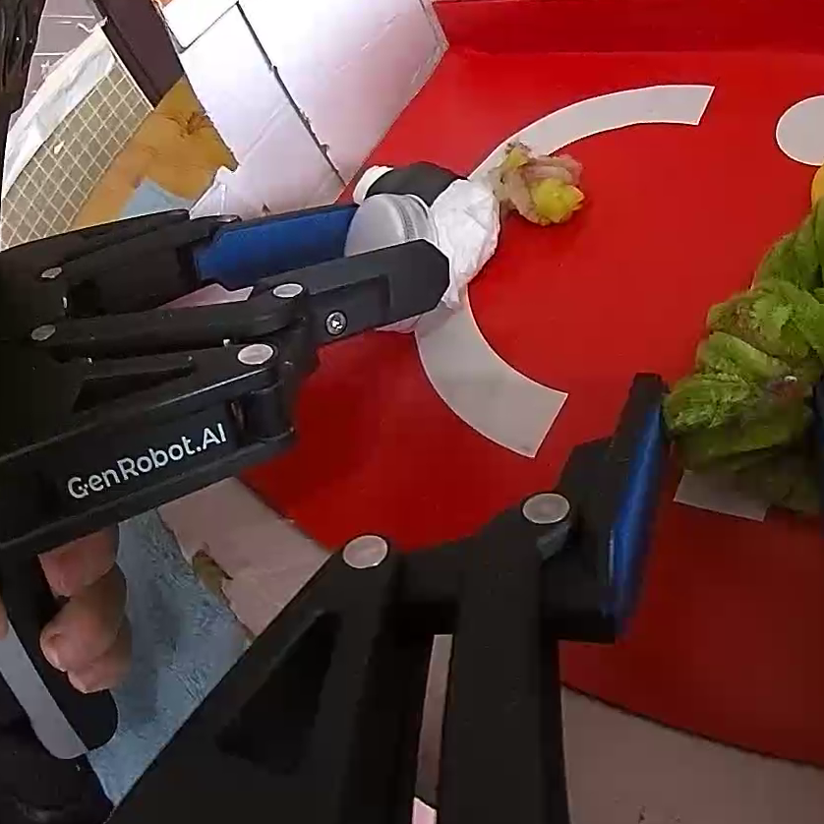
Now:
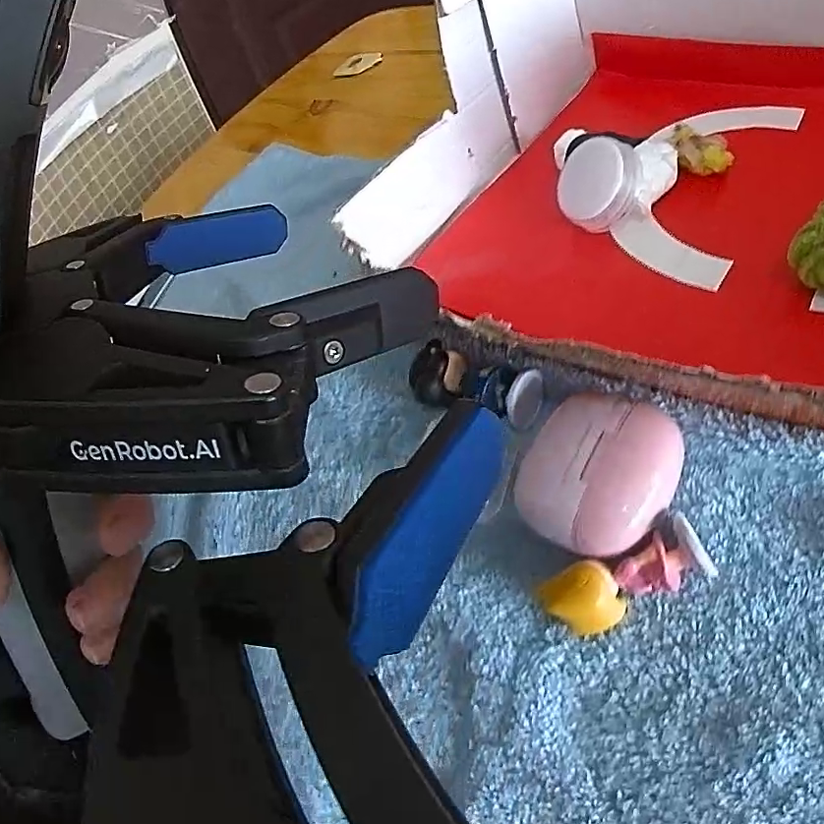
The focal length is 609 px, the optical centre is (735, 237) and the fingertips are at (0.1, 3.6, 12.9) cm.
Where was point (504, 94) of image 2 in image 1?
[305, 120]
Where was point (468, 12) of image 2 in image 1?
[226, 26]
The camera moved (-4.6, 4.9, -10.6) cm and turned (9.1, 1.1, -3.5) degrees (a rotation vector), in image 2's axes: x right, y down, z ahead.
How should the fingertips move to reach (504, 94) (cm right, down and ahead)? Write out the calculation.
Match in image 1: (305, 120)
Lens distortion: too large to triangulate
Estimated depth ~ 29.8 cm
Right of the camera ~ -12.2 cm
Down from the camera ~ -7.5 cm
Offset = (right, down, depth) - fingertips = (-12.2, -7.5, 29.8) - (0.1, 3.6, 12.9) = (-12.3, -11.1, 16.9) cm
Between the fingers? no
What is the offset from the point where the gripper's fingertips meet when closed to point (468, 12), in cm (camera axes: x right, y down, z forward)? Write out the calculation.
Match in image 1: (226, 26)
Lens distortion: too large to triangulate
Estimated depth ~ 25.8 cm
Right of the camera ~ -12.9 cm
Down from the camera ~ -10.8 cm
Offset = (right, down, depth) - fingertips = (-12.9, -10.8, 25.8) - (0.1, 3.6, 12.9) = (-13.0, -14.4, 12.9) cm
Between the fingers? no
